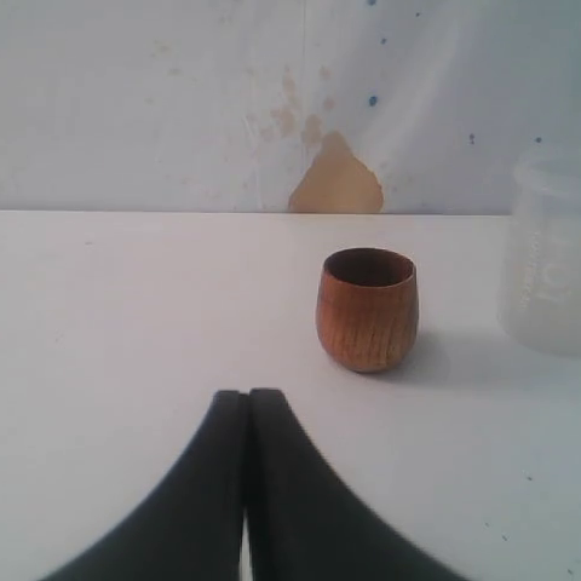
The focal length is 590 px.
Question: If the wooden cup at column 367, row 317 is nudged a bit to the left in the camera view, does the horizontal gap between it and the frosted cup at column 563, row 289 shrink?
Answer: No

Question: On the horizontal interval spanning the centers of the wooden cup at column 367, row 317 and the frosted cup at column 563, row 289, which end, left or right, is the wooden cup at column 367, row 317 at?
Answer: Left

